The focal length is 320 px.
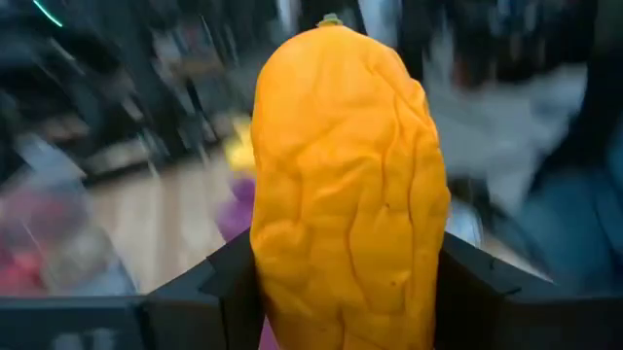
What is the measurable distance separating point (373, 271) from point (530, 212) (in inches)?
26.81

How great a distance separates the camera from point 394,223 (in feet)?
0.229

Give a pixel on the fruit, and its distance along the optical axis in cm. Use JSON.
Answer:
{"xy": [346, 185], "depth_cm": 6.9}

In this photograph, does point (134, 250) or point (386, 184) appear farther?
point (134, 250)

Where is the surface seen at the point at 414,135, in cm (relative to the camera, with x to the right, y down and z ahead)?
(2.3, -1.0, 7.2)

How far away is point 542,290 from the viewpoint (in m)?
0.062

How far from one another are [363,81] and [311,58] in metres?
0.014

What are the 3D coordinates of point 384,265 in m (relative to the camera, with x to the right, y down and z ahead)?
(0.016, 0.020, 0.070)

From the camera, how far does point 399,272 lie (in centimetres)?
7.0

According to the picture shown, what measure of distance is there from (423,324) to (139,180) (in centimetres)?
70.0

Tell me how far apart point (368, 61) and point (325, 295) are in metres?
0.056

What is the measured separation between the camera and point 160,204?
562 mm

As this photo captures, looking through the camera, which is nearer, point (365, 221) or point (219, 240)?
point (365, 221)

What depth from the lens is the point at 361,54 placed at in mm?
76

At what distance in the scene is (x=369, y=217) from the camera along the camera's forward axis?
70 millimetres

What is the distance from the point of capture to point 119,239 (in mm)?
497

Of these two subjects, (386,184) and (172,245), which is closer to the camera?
(386,184)

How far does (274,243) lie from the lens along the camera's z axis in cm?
7.3
